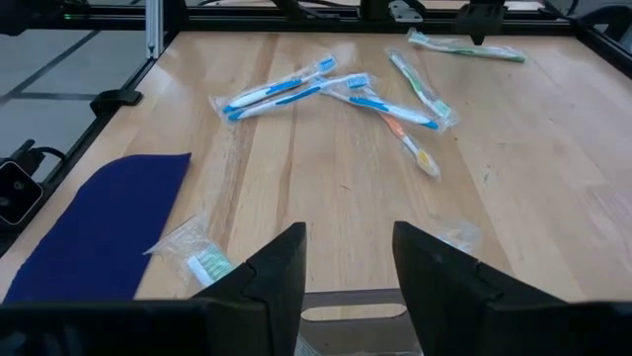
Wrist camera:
Which is closer: the surface at (549, 174), the surface at (65, 55)? surface at (549, 174)
Please tell me the depth of the surface at (592, 94) as seen from the camera. Report lengths in m. Just the number. 0.437
Depth reading at the surface at (462, 240) (m)? Just the number. 0.274
From the camera's point of view, which is nearer: the surface at (432, 148) or the surface at (42, 222)? surface at (42, 222)
Estimate the distance between the camera and the surface at (538, 58). Report lengths in m. Just the number. 0.509
Tell me the distance between the surface at (462, 240) and the surface at (42, 222). Report lengths in m. Just the number. 0.370
Please give distance of the surface at (549, 174) from the surface at (592, 94). Report lengths in m. Just the number. 0.208
